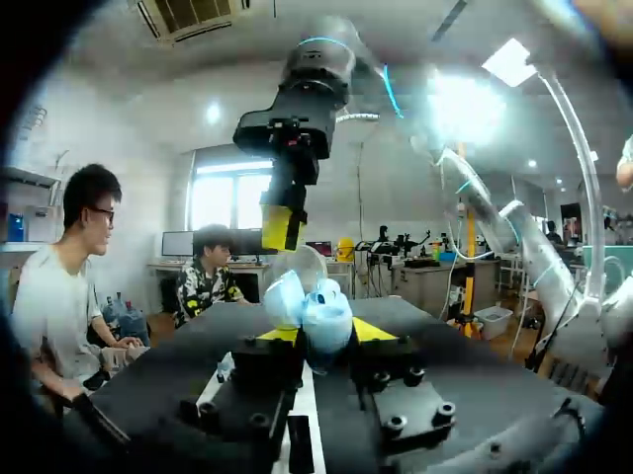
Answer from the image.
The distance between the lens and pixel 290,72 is 18.0cm.
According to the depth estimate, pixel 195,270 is 100.2cm from the camera.
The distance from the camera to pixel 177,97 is 142.7cm.
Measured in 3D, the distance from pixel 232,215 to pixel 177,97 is 185.8cm.
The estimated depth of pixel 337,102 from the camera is 21.1cm.
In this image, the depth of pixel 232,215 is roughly 279.5cm.
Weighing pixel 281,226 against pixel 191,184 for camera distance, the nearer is pixel 281,226.
